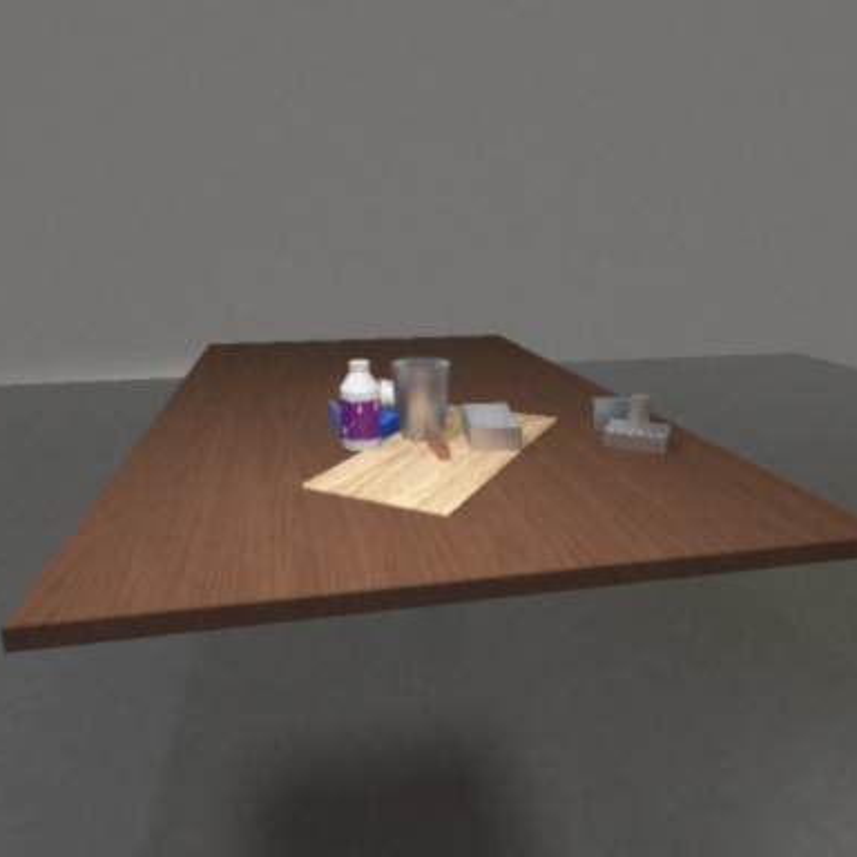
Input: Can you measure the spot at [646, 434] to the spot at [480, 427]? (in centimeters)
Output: 27.1
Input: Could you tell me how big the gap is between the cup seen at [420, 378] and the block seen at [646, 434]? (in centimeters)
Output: 25.1
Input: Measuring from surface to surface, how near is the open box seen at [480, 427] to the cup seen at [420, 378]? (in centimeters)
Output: 3.0
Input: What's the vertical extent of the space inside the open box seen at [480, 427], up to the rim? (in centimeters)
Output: 3.4
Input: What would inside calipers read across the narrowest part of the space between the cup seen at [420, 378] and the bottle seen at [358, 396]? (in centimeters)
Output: 2.7
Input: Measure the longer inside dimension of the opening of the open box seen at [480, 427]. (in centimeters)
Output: 14.5
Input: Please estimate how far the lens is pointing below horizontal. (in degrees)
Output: 17
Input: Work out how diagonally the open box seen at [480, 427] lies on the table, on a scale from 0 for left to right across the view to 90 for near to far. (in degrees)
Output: 87
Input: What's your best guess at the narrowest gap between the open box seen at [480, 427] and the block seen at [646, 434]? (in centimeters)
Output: 13.4
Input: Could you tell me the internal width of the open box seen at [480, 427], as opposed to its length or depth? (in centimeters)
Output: 7.3
